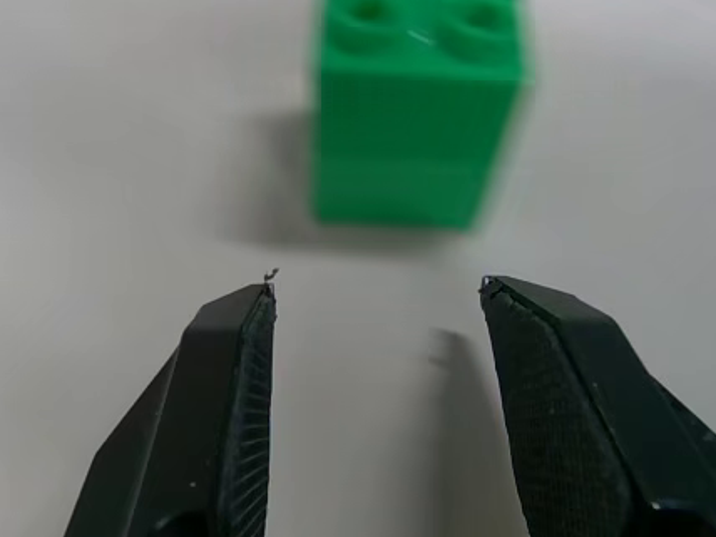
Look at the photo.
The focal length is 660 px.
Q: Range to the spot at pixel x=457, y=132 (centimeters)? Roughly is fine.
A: About 11 cm from the camera.
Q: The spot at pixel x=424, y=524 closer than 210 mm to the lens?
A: yes
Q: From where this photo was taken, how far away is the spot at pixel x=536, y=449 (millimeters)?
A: It's 81 mm away.
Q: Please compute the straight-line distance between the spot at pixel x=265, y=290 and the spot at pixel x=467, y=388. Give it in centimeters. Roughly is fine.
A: 4 cm
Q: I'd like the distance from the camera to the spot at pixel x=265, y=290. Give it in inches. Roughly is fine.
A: Estimated at 4 in.
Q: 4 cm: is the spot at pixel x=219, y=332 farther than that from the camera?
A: yes
